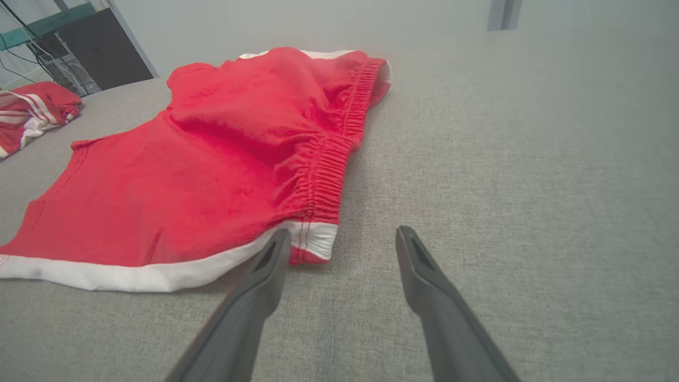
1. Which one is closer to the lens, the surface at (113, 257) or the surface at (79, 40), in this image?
surface at (113, 257)
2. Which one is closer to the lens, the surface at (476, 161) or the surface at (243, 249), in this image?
surface at (243, 249)
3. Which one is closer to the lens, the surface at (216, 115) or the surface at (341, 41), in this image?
surface at (216, 115)
